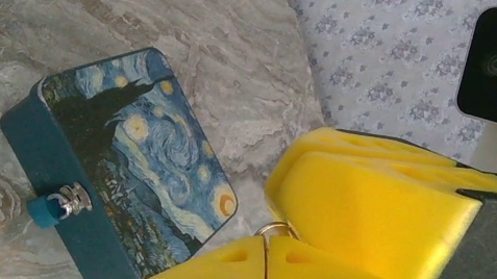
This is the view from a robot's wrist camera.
What's the camera depth reading for the starry-night lid?
Answer:
Measured from the camera, the starry-night lid is 32.4 centimeters away.
how big is the starry-night lid lengthwise
Answer:
In real life, the starry-night lid is about 17.1 centimeters long.
